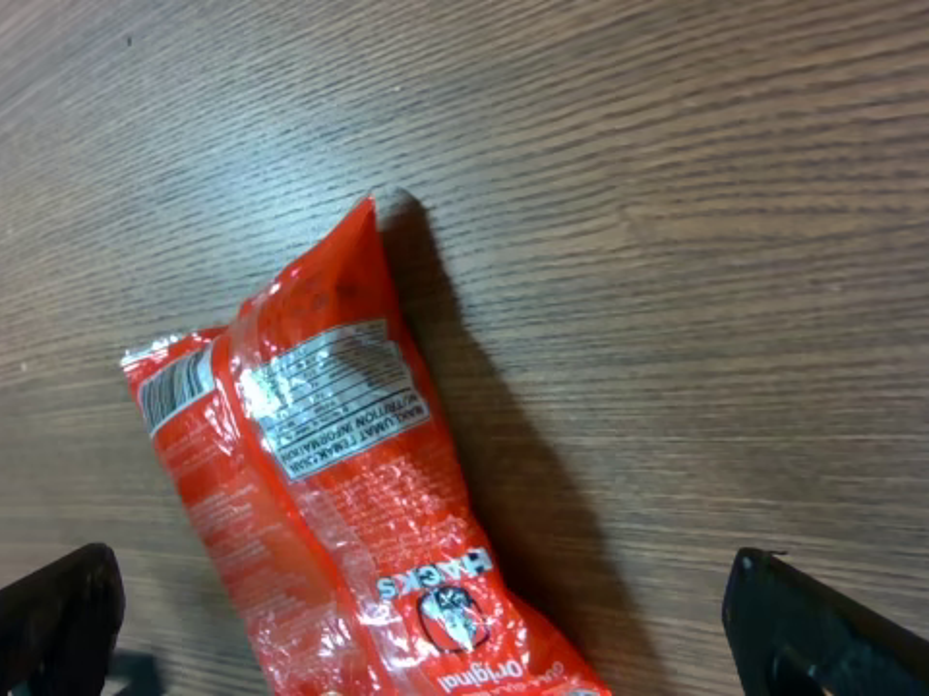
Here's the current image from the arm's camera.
Is less or more of the orange pack found on the photo's left half than on its right half?
A. more B. less
A

Is the orange pack lost if only the right half of the frame is kept?
A. no B. yes
B

